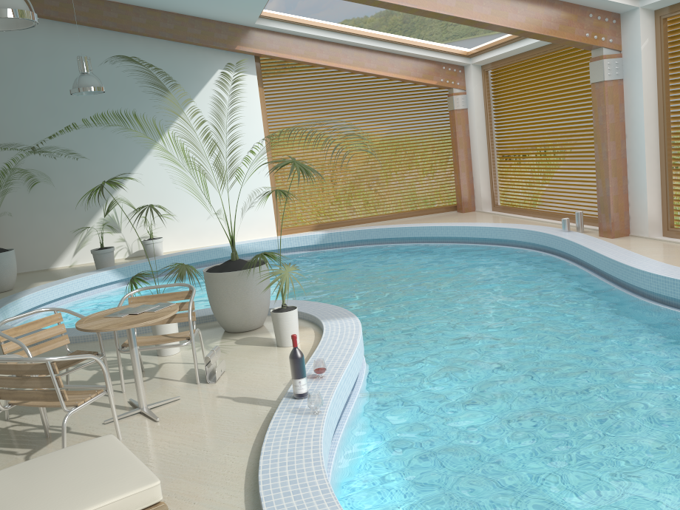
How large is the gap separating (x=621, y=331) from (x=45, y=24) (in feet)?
36.2

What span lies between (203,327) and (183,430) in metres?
2.64

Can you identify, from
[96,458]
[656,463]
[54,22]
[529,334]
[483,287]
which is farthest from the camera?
[54,22]

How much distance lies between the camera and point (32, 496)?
2.73 m

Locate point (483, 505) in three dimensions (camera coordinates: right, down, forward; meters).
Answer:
(0.77, 1.34, 3.55)

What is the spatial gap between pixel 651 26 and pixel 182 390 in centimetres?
753

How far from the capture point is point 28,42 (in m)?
11.9

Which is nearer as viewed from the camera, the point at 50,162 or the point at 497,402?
the point at 497,402

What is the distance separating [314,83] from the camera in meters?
13.7

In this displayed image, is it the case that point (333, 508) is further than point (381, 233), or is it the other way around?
point (381, 233)

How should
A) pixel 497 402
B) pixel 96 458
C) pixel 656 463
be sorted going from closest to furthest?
pixel 96 458, pixel 656 463, pixel 497 402

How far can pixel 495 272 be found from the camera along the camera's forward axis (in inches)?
361

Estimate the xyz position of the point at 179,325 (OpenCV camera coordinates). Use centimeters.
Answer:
(-172, 76, 703)

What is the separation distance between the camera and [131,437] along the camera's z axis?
169 inches

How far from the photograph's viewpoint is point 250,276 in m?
6.37

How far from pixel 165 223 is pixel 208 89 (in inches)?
109

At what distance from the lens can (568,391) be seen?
490cm

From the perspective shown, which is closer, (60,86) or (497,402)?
(497,402)

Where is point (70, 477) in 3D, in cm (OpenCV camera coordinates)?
(-116, 96, 285)

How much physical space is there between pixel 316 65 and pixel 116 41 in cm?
383

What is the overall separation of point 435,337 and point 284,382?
207 centimetres

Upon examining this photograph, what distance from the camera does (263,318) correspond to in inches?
260

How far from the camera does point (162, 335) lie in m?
5.40
